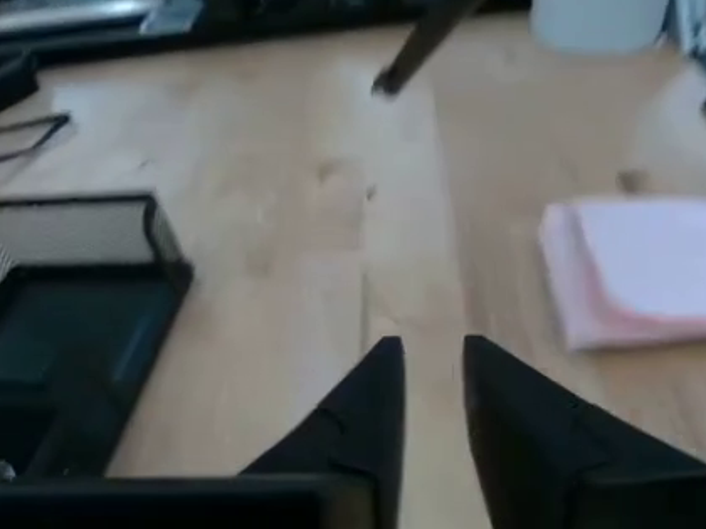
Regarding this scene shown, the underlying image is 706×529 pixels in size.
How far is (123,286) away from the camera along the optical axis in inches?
11.18

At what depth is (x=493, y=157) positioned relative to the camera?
12.60 inches

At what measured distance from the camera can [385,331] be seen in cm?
24.0

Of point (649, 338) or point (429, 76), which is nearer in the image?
point (649, 338)

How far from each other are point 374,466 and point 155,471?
0.577 ft

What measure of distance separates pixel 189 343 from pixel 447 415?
122mm

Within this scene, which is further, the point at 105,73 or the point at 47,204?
the point at 105,73

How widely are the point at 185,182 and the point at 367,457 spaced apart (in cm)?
31.5

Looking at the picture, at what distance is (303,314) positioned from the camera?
254 millimetres

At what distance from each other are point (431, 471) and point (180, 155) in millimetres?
275

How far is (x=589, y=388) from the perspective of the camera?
20.4cm

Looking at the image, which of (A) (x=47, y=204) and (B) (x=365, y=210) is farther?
(B) (x=365, y=210)

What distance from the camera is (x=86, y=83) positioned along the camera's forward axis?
0.482 m

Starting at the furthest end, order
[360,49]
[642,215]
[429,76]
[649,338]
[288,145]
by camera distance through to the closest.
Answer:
1. [360,49]
2. [429,76]
3. [288,145]
4. [642,215]
5. [649,338]

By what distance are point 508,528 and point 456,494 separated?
0.114 m

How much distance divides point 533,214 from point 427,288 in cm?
7.4

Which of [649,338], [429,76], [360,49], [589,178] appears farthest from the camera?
[360,49]

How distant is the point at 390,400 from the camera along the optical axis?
7.7 centimetres

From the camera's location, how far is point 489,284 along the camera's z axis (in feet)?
0.820

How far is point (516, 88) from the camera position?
1.223 ft

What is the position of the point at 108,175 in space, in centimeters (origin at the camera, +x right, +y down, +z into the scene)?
(-16.3, -5.9, 36.9)

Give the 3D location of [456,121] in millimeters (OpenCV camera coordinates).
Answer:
(68, -94, 353)

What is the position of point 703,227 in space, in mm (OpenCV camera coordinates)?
(157, -16, 234)
